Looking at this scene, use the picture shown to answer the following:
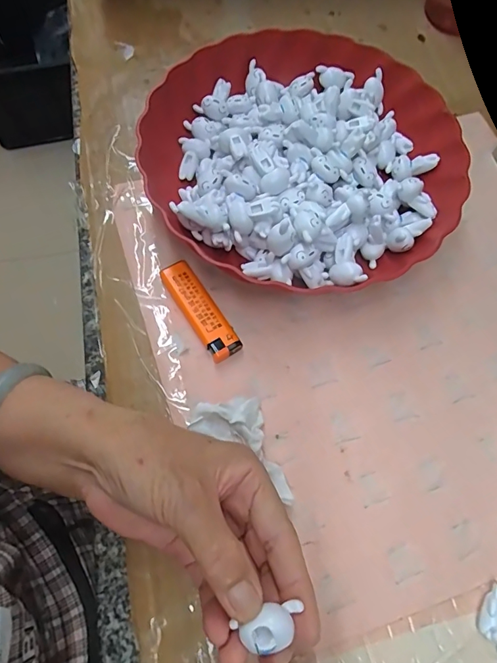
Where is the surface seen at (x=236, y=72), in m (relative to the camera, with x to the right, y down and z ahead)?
(-0.010, -0.229, 0.371)

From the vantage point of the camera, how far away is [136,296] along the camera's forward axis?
1.033 feet

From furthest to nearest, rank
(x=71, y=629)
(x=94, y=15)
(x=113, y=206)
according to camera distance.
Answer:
1. (x=94, y=15)
2. (x=113, y=206)
3. (x=71, y=629)

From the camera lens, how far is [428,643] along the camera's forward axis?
24.4 cm

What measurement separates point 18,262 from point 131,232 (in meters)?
1.050

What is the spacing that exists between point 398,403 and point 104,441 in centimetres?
19.8

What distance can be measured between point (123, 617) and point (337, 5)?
1.979 feet

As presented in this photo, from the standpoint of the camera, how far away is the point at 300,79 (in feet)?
1.256

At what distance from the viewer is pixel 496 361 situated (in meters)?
0.312

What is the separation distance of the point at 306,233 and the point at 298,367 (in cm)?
9.4

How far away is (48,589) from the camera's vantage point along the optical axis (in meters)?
0.283

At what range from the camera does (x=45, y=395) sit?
0.233 m

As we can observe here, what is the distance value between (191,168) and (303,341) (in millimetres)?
170

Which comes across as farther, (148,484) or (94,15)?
(94,15)

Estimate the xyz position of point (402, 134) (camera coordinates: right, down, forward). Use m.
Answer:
(0.135, -0.173, 0.370)

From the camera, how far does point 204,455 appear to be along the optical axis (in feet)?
0.710

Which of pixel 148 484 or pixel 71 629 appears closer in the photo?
pixel 148 484

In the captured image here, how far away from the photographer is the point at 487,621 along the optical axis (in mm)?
244

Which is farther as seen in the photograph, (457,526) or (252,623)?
(457,526)

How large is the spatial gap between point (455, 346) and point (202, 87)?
30.0 centimetres

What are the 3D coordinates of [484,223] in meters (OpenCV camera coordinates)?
(0.205, -0.093, 0.366)

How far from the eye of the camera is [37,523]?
0.993 ft

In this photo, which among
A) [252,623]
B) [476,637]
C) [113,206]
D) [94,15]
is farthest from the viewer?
[94,15]
